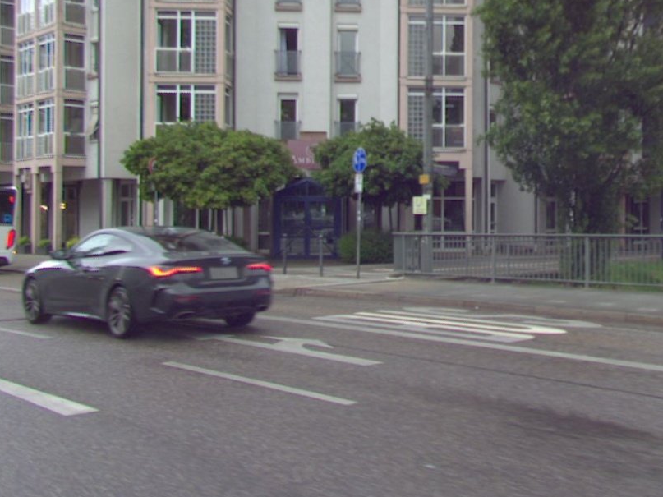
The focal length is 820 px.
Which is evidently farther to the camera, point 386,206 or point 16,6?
point 16,6

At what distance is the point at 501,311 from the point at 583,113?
913 cm

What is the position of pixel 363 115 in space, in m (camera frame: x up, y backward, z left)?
(5.21, -33.19, -1.31)

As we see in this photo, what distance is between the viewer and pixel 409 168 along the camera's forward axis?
26670 millimetres

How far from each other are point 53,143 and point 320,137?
1248 centimetres

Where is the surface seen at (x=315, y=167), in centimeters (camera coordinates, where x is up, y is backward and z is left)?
(300, -3191, 53)

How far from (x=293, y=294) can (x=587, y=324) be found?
4.21 meters

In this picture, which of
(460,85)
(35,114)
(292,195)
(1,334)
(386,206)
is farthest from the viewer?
(35,114)

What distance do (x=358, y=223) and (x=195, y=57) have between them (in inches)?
345

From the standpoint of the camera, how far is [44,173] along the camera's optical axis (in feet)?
137

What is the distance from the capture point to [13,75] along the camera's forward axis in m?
45.9

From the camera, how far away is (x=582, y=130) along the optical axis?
1926cm

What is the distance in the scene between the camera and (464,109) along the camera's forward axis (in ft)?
103

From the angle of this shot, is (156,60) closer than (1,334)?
No

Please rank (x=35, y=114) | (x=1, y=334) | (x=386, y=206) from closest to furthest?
(x=1, y=334) < (x=386, y=206) < (x=35, y=114)

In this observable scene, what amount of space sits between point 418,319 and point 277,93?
74.6 ft

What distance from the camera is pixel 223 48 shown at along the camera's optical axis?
32.2 m

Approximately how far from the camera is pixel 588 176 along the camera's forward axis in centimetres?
2160

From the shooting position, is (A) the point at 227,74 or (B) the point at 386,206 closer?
(B) the point at 386,206

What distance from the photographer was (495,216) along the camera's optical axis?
36.6m

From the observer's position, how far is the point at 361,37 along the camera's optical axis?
33.1 metres

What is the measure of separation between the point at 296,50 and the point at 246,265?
30.7 m

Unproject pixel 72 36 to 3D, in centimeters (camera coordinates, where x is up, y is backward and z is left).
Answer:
(895, -3780, 1093)
